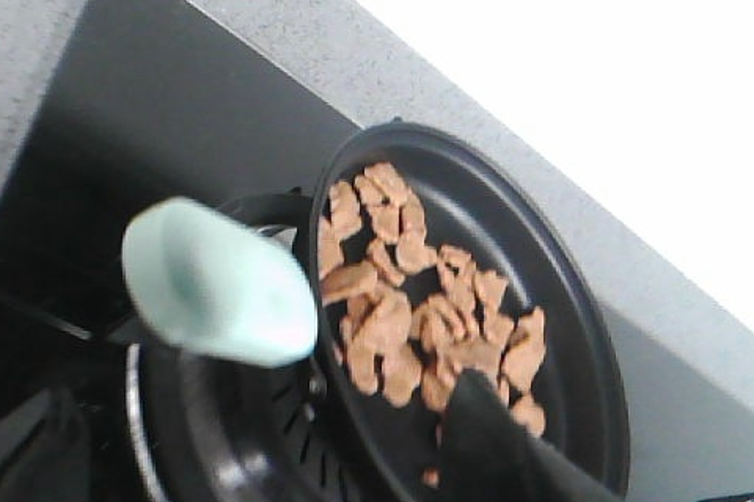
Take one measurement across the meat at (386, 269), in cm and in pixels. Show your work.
Physical size ≈ 1.8 cm
Endpoints: (371, 243), (397, 286)
Size in the image = sqrt((397 - 371)^2 + (286 - 243)^2) = 50 px
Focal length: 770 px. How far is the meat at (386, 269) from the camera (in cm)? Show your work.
Distance = focal length * physical size / size in the image = 770 * 1.8 / 50 = 27.7 cm
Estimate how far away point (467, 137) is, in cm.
50.2
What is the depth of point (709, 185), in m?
0.569
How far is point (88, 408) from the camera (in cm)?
25.9
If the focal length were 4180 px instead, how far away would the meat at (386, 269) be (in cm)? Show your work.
Distance = focal length * physical size / size in the image = 4180 * 1.8 / 50 = 150.5 cm
